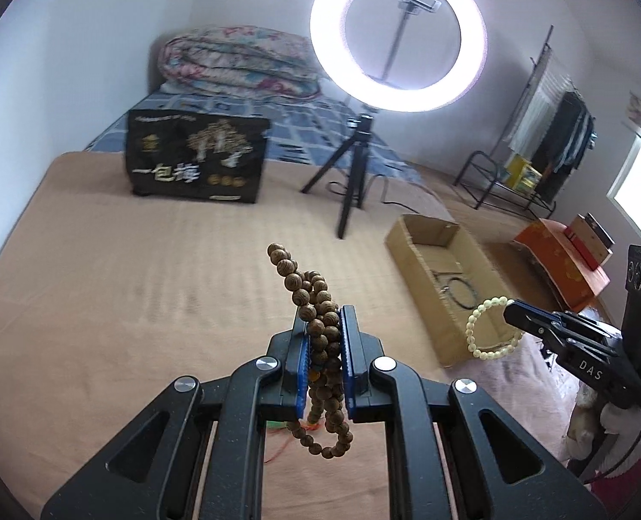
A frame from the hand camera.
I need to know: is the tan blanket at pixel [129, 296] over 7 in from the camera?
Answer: yes
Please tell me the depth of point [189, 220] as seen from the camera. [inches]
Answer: Estimated at 14 in.
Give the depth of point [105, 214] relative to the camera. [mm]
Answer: 307 mm or so.
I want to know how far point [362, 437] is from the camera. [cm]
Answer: About 23 cm from the camera.
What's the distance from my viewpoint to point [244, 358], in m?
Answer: It's 0.25 m away.
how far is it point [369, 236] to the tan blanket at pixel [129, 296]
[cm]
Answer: My estimate is 39 cm.
